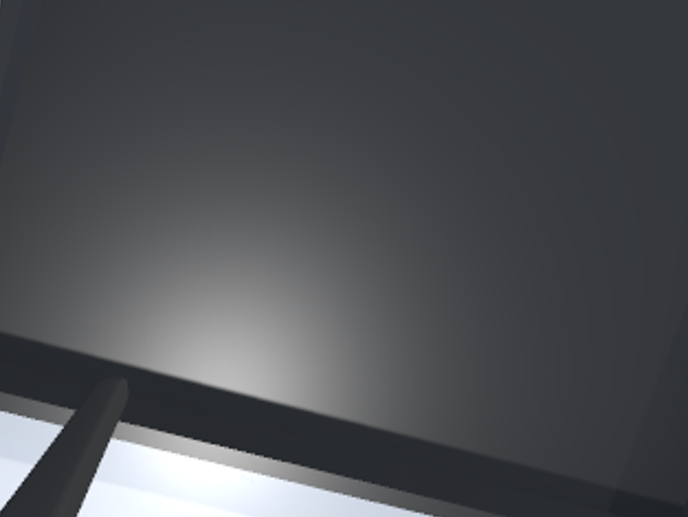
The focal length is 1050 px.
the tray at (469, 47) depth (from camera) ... 0.302m
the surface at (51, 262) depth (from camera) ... 0.322m
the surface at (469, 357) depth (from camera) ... 0.331m
